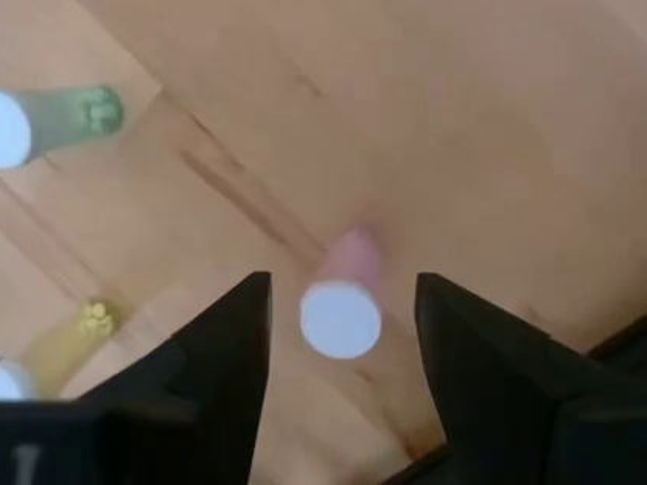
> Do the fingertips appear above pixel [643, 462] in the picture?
yes
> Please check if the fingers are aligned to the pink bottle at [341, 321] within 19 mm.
no
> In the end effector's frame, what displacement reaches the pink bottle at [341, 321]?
right by 2 mm; down by 37 mm; forward by 45 mm
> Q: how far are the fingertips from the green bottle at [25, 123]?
126 mm
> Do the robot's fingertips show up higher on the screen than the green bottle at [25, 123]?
no
